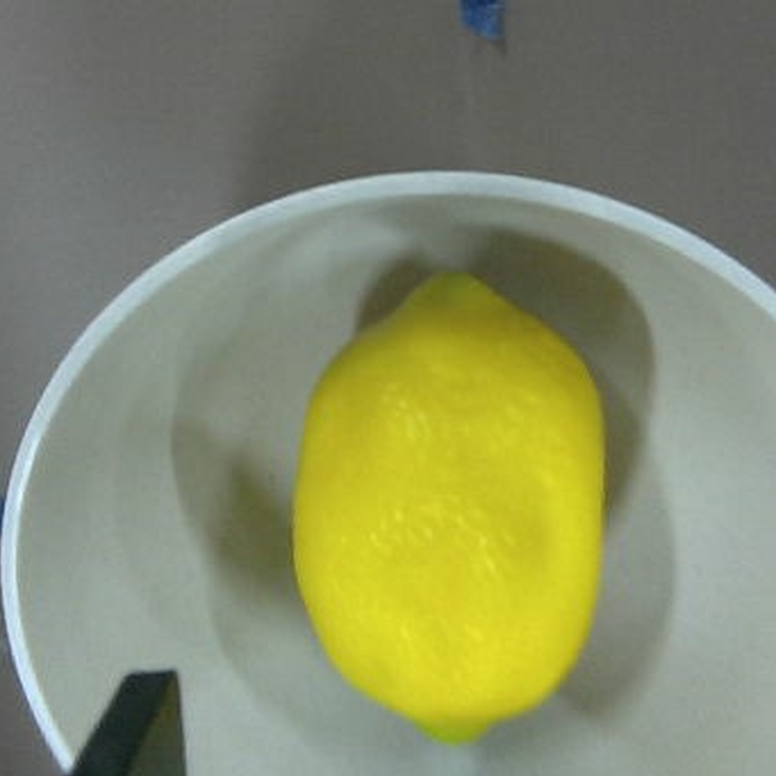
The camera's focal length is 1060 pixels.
How broad is the lemon? Report lengths in mm. Answer in JSON.
Answer:
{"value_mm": 56}
